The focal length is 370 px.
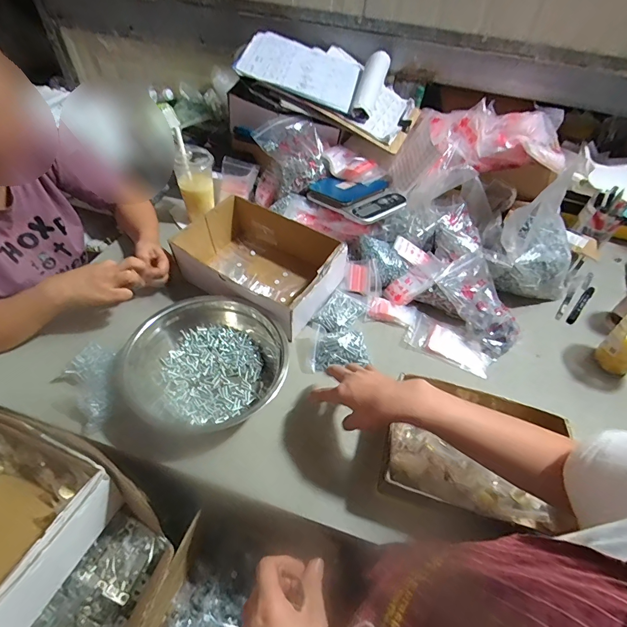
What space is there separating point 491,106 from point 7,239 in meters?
1.115

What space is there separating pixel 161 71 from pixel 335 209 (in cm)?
79.8

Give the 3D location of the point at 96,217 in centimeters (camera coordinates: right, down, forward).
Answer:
(-68.9, -30.3, 118.0)

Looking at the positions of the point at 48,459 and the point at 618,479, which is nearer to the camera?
the point at 618,479

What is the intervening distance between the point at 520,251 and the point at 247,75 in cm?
68.4

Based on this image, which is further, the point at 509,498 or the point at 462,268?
the point at 462,268

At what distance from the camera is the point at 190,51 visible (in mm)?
1056

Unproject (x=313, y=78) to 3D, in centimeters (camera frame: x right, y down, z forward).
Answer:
(-0.1, -54.4, 86.0)

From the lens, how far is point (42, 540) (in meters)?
0.456

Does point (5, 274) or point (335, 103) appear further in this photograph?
point (335, 103)

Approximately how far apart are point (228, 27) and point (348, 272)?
30.94 inches

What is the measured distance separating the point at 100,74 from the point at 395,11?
3.065 feet

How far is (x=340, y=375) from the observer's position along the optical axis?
541 millimetres

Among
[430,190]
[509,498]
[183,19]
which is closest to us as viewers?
[509,498]

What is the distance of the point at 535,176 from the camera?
79.0cm

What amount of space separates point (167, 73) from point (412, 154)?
2.683 feet

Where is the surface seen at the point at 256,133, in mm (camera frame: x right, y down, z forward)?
(-130, -408, 844)

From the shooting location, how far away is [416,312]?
0.748 metres

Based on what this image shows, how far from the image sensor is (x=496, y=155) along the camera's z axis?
793 millimetres

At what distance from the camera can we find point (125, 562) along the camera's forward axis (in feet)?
1.815

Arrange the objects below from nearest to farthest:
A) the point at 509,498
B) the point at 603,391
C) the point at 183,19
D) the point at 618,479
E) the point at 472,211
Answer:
the point at 618,479
the point at 509,498
the point at 603,391
the point at 472,211
the point at 183,19

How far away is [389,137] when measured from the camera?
832 mm

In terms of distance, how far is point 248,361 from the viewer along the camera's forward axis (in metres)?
0.645
